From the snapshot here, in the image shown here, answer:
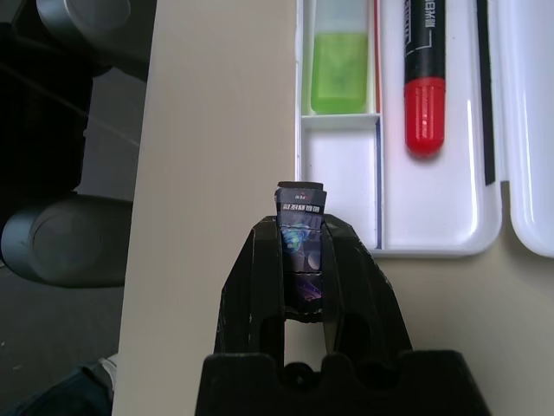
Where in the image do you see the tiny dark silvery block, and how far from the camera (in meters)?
(300, 209), 0.111 meters

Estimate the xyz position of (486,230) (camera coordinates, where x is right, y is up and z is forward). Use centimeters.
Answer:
(9.2, -0.9, 14.5)

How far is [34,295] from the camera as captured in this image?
958 mm

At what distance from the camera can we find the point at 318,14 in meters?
0.167

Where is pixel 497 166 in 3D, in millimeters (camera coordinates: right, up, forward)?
(96, 18, 145)

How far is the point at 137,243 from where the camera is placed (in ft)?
0.561

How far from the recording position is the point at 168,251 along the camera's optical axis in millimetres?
168

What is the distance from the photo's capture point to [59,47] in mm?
335

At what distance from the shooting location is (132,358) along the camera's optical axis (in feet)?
0.540

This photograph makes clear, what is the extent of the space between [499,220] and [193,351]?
0.148m

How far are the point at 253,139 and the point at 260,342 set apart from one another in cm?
11.5

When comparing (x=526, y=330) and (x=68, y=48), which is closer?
(x=526, y=330)

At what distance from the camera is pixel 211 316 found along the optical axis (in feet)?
0.531

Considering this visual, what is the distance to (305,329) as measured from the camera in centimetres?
15.6

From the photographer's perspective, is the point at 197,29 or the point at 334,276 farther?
the point at 197,29

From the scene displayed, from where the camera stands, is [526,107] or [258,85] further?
[258,85]

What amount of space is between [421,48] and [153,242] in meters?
0.155

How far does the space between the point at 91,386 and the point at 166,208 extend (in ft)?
2.880
